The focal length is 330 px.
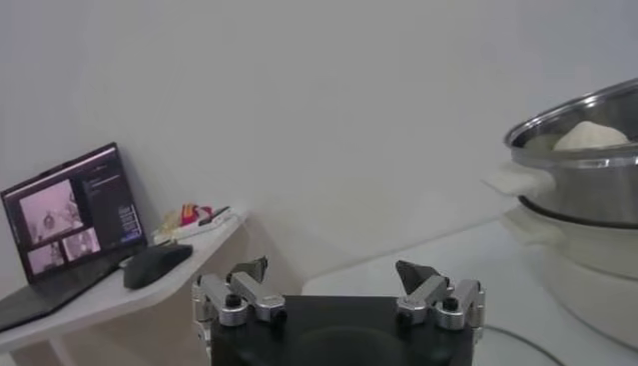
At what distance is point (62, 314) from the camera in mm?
493

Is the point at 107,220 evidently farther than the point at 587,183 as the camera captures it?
Yes

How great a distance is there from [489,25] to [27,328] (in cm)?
92.4

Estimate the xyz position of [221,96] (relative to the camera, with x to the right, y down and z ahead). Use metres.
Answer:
(-0.206, -0.184, 0.700)

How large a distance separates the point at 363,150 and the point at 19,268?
92.2cm

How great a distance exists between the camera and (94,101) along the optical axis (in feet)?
2.422

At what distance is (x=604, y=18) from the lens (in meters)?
0.577

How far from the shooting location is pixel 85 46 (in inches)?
28.13

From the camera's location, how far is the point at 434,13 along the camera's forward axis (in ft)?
2.023

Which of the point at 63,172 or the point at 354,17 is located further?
the point at 63,172

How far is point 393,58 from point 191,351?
2.780 ft

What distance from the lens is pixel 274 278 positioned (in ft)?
2.536

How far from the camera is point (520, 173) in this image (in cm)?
35.3

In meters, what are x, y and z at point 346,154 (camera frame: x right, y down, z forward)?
(0.057, -0.060, 0.694)

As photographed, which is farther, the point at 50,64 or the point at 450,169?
the point at 50,64

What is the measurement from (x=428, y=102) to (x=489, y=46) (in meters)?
0.148

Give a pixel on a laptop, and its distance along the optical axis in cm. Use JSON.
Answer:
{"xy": [70, 224], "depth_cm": 77.3}

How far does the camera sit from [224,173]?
735mm
